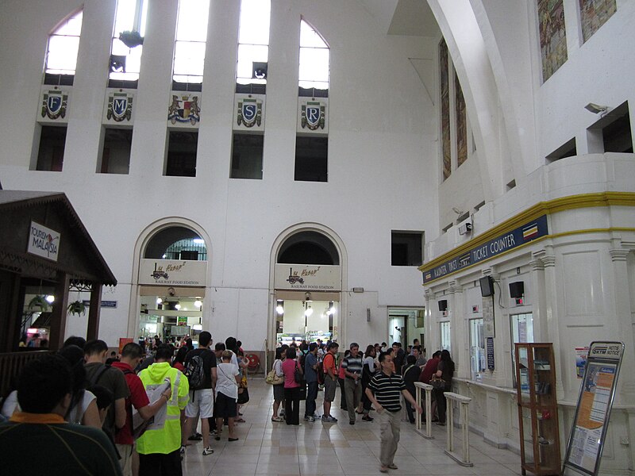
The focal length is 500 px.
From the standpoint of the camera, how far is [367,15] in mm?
21953

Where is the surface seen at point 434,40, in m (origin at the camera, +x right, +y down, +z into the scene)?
(4.98, -8.39, 21.41)

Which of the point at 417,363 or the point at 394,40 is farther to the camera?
the point at 394,40

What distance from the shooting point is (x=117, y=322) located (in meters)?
19.0

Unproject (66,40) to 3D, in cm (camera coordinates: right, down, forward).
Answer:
(-1064, -838, 2130)

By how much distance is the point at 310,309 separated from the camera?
23.2m

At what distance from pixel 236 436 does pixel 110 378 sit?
5.39 metres

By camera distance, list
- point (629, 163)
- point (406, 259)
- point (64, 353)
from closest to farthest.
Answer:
point (64, 353)
point (629, 163)
point (406, 259)

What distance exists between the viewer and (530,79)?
12.5 meters

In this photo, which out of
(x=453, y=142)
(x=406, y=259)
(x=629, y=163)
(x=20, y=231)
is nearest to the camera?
(x=20, y=231)

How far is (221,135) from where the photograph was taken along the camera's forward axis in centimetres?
2072

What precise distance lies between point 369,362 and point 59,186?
15.1 meters

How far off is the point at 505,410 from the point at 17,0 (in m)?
24.1

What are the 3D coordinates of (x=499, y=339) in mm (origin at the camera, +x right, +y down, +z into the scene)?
(3107, 1726, 8578)

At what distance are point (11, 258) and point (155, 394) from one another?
232cm

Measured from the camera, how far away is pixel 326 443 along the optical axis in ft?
27.3

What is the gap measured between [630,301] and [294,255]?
1808cm

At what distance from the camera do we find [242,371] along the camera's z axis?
998 cm

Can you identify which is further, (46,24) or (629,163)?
(46,24)

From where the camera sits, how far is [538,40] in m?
12.3

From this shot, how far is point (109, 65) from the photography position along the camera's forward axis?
2106 centimetres

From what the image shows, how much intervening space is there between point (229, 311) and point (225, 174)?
5.51m

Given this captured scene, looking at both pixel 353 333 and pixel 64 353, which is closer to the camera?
pixel 64 353
